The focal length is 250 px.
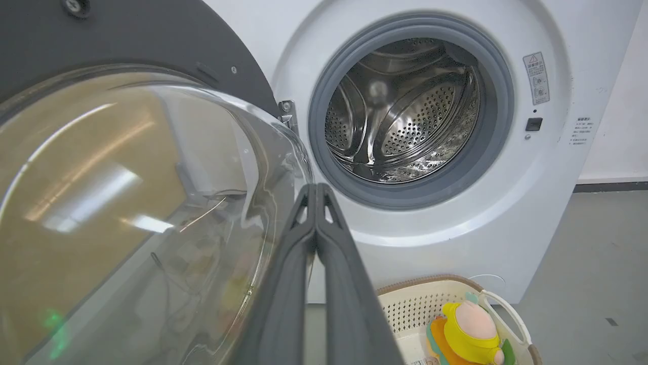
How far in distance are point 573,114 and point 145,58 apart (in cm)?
55.5

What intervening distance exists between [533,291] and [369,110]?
0.680m

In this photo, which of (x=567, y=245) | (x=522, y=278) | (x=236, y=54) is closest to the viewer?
(x=236, y=54)

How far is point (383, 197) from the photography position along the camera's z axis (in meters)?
0.499

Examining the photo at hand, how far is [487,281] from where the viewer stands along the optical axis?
1.806 feet

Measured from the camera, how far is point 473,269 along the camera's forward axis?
1.756 ft

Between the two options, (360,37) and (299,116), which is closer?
(360,37)

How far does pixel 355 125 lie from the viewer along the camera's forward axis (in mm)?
803

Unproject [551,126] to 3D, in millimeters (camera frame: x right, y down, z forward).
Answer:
(376, -81, 391)

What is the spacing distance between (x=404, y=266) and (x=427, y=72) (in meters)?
0.524

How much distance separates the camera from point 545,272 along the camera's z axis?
68.3cm

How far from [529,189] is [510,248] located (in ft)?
0.473

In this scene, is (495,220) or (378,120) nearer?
(495,220)

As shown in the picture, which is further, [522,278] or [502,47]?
[522,278]

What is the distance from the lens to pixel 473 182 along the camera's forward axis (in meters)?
0.457

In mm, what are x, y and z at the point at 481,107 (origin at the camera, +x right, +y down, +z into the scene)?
(271, -116, 414)

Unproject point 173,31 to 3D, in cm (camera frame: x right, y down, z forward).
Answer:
(-12.5, -12.2, 20.3)

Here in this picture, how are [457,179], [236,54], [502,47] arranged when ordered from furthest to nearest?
1. [457,179]
2. [502,47]
3. [236,54]

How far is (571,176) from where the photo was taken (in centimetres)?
41.3

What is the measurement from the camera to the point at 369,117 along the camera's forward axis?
0.787m

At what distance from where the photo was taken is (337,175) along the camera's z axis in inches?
18.77

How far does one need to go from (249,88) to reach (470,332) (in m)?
0.554

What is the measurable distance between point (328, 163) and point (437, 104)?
440 millimetres
